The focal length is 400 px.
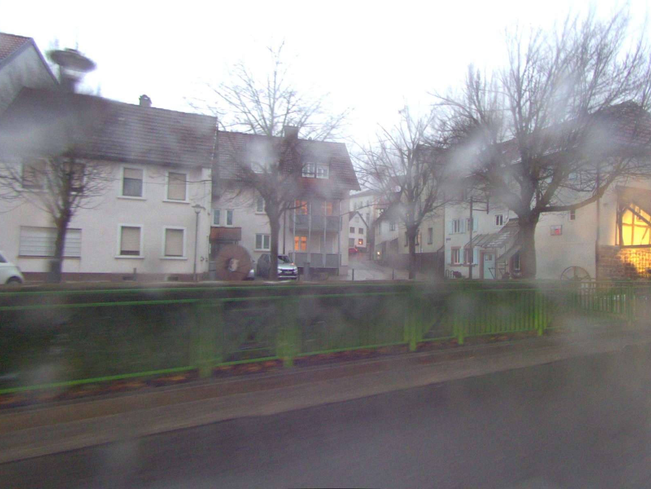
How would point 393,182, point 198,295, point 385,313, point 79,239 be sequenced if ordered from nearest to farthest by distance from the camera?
point 198,295 < point 385,313 < point 393,182 < point 79,239

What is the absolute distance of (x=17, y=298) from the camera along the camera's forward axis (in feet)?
12.1

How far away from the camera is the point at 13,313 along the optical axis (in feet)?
12.0

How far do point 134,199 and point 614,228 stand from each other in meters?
25.0

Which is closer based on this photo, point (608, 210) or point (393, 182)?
point (393, 182)

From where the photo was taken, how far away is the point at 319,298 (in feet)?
17.3

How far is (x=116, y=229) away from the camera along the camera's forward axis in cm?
2069

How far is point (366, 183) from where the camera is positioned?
16.5 metres

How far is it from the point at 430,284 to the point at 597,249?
18.5 m

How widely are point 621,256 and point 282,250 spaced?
2130 cm

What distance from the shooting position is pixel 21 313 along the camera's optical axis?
147 inches

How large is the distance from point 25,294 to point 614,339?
28.9 ft

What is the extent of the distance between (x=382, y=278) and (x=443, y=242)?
2736 cm

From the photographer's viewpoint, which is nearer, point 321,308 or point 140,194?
point 321,308

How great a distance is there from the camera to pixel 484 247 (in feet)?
90.4

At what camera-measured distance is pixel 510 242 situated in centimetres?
2536

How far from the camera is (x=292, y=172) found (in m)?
15.6

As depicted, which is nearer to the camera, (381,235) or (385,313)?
(385,313)

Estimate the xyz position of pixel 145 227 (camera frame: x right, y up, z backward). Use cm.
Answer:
(-938, 83, -2114)

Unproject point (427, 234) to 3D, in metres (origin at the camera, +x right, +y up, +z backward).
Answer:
(9.73, 0.93, -37.96)

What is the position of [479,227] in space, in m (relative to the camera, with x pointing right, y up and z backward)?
(10.93, 1.13, -28.23)

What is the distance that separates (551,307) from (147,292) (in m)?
7.08

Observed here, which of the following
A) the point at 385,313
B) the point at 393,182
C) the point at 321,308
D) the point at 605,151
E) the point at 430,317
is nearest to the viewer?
the point at 321,308
